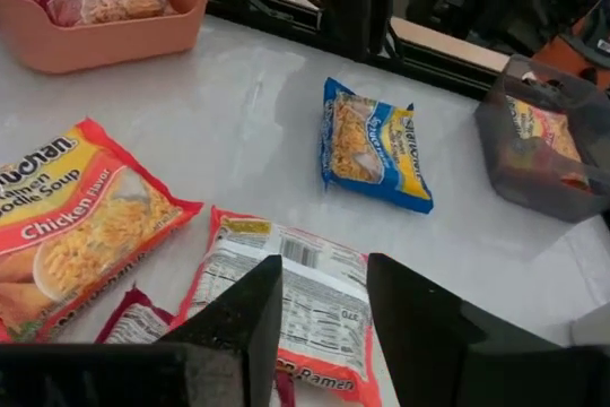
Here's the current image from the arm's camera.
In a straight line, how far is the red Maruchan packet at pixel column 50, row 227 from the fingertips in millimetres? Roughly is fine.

192 millimeters

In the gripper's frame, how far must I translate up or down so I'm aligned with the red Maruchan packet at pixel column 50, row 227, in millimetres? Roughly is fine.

35 millimeters down

